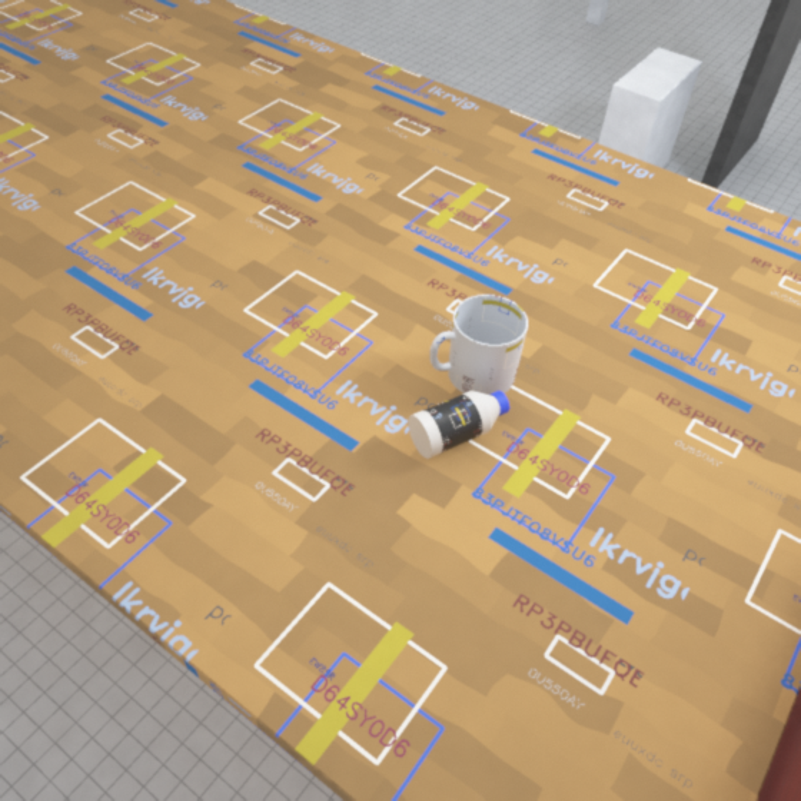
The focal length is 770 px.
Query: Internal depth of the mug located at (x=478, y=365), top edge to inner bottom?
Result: 9.5 cm
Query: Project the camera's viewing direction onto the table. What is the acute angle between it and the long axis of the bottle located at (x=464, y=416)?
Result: 58°
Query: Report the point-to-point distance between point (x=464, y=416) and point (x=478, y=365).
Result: 8.2 cm
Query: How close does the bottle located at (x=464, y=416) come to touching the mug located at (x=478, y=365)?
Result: 1.7 cm
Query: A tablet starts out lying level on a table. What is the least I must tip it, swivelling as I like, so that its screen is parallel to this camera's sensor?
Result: 41°
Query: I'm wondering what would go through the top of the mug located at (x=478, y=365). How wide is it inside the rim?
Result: 9.1 cm
